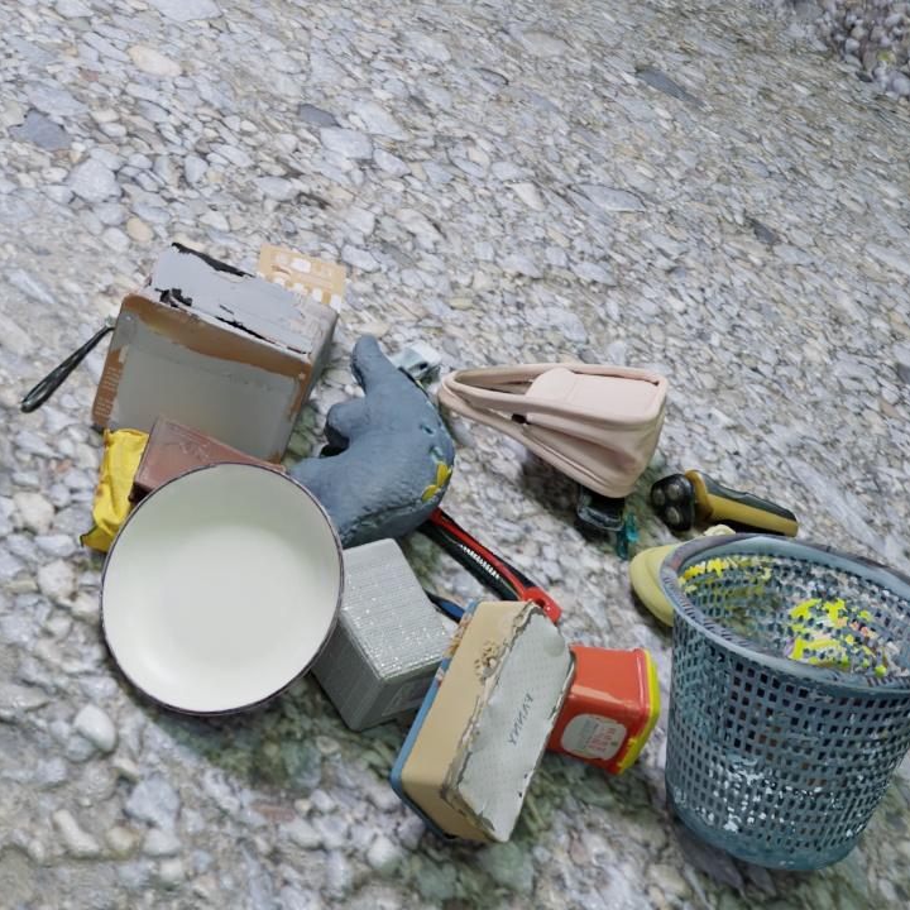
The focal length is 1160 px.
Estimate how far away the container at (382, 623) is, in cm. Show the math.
Edges: (343, 556), (427, 690)
Actual size parallel to the image plane ≈ 12.4 cm
Size in the image = √((427 − 343)² + (690 − 556)²) = 158 px
Depth = focal length × actual size ÷ size in the image = 1160 × 12.4 ÷ 158 = 91.0 cm
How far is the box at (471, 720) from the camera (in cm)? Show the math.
Edges: (531, 602), (439, 833)
Actual size parallel to the image plane ≈ 18.2 cm
Size in the image = √((531 − 439)² + (833 − 602)²) = 249 px
Depth = focal length × actual size ÷ size in the image = 1160 × 18.2 ÷ 249 = 84.8 cm
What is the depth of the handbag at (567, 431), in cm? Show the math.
Edges: (443, 377), (640, 475)
Actual size parallel to the image plane ≈ 22.9 cm
Size in the image = √((640 − 443)² + (475 − 377)²) = 220 px
Depth = focal length × actual size ÷ size in the image = 1160 × 22.9 ÷ 220 = 120.7 cm
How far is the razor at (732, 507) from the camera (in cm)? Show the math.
Edges: (652, 507), (791, 511)
Actual size parallel to the image plane ≈ 14.6 cm
Size in the image = √((791 − 652)² + (511 − 507)²) = 139 px
Depth = focal length × actual size ÷ size in the image = 1160 × 14.6 ÷ 139 = 121.8 cm
